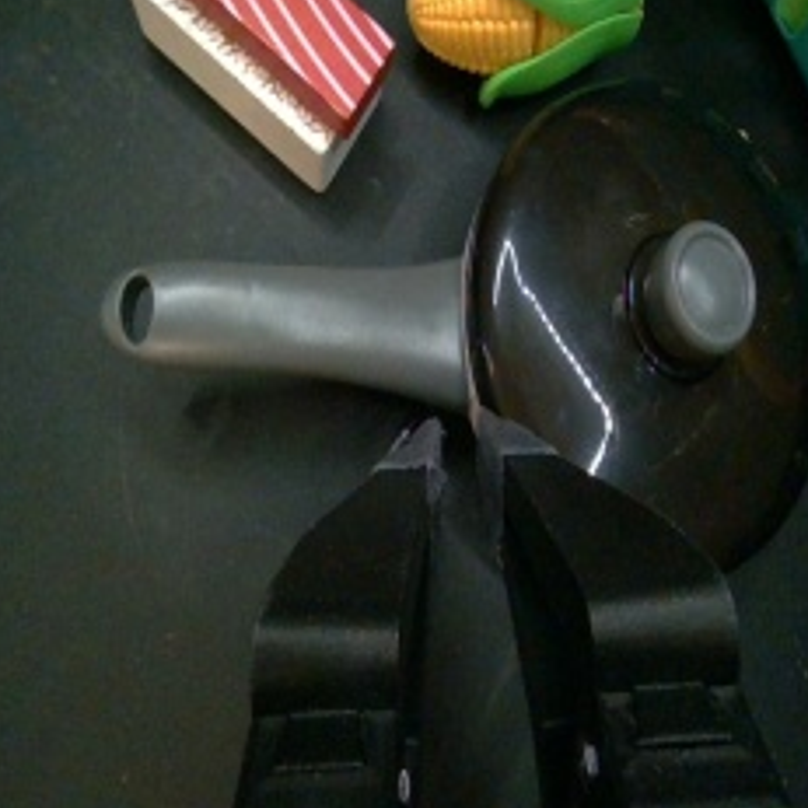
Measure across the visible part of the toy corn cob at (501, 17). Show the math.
Physical size ≈ 7.6 cm
Edges: (410, 17), (641, 17)
Apparent size = 641 − 410 = 231 px
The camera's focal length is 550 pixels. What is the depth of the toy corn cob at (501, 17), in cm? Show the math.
Depth = focal length × physical size ÷ apparent size = 550 × 7.6 ÷ 231 = 18.1 cm
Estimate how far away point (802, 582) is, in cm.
18.3
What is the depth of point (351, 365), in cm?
14.1
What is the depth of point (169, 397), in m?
0.16
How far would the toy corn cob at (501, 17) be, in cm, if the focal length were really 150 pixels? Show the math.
Depth = focal length × physical size ÷ apparent size = 150 × 7.6 ÷ 231 = 4.9 cm
